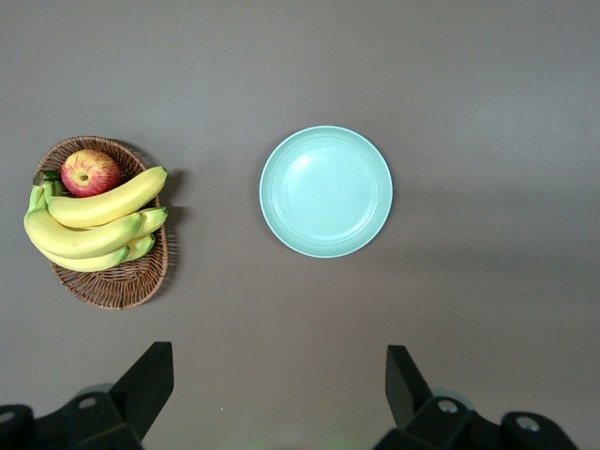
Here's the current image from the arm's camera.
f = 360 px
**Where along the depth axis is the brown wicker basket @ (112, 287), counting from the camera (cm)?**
Approx. 61.3 cm

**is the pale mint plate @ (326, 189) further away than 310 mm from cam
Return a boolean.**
True

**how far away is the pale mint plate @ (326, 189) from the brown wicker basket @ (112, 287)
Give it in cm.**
Approx. 39.8 cm

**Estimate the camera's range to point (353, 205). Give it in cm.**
Approx. 56.3 cm

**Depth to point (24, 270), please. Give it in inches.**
Approx. 24.8 in

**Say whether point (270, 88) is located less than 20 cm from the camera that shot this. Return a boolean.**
False

